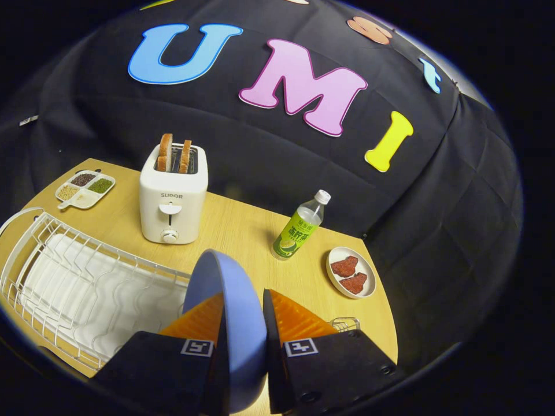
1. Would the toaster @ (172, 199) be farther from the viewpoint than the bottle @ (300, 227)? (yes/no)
No
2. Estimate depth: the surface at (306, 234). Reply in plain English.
Approximately 390 mm.
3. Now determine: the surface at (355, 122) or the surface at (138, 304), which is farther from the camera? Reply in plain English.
That would be the surface at (355, 122).
